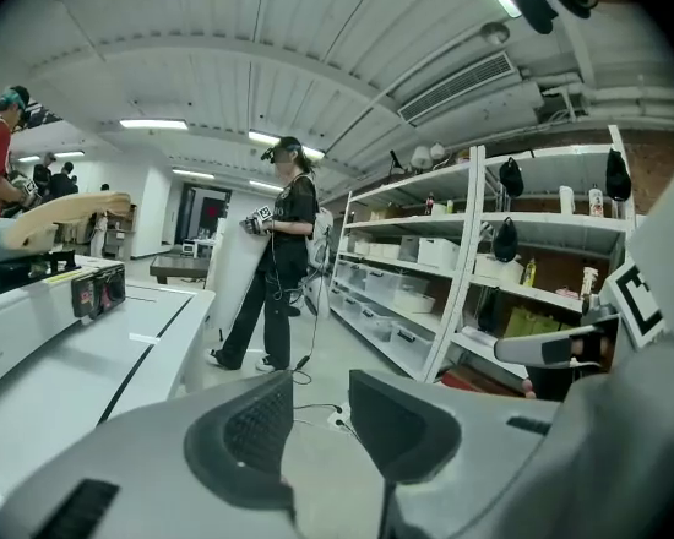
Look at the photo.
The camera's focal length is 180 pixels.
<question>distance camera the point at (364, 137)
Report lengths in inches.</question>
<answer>104.0</answer>
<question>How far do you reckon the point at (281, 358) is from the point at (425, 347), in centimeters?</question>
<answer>107.7</answer>
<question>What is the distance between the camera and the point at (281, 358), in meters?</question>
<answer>1.210</answer>
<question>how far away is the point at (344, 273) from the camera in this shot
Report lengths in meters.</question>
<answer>2.587</answer>
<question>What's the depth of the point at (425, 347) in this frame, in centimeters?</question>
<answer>126.8</answer>
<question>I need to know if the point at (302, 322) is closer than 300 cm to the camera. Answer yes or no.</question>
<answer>yes</answer>
